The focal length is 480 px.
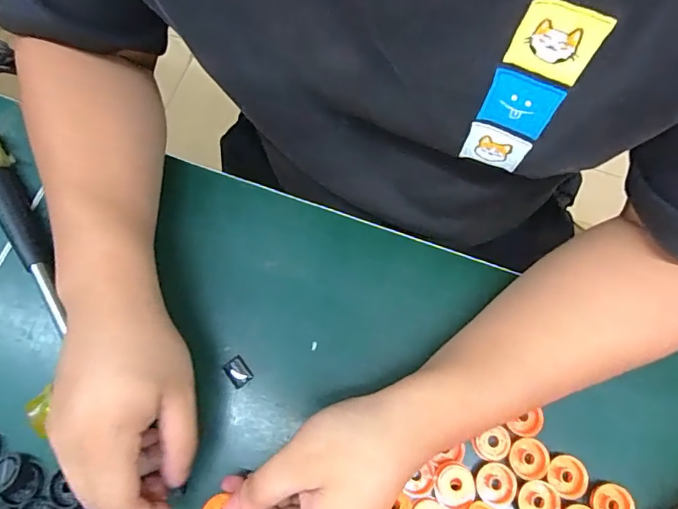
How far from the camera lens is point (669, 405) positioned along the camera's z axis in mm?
351

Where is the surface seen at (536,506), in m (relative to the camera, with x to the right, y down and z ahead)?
(0.127, 0.163, 0.315)

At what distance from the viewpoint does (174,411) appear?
0.28 m

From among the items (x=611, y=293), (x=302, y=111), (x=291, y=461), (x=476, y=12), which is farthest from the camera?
(x=302, y=111)

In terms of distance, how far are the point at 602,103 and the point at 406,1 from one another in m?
0.11

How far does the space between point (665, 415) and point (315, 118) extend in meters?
0.33

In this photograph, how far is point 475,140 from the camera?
0.30 m

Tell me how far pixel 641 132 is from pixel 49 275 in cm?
38.7

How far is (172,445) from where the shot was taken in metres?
0.28

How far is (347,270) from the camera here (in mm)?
370

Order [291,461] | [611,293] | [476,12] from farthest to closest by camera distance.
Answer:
[611,293] > [291,461] > [476,12]

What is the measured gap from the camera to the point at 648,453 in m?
0.34

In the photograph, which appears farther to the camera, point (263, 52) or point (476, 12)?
point (263, 52)

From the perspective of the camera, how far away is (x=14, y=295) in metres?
0.36

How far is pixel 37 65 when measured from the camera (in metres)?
0.34

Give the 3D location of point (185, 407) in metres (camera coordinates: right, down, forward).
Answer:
(-0.091, 0.091, 0.286)

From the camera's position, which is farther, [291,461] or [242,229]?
[242,229]

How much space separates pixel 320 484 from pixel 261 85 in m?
0.24

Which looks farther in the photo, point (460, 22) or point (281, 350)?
point (281, 350)

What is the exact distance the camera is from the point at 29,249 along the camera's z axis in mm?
354

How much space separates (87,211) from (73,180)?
2.8 centimetres

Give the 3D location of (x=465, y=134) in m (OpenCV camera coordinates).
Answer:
(0.076, -0.073, 0.295)

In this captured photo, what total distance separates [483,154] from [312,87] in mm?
117
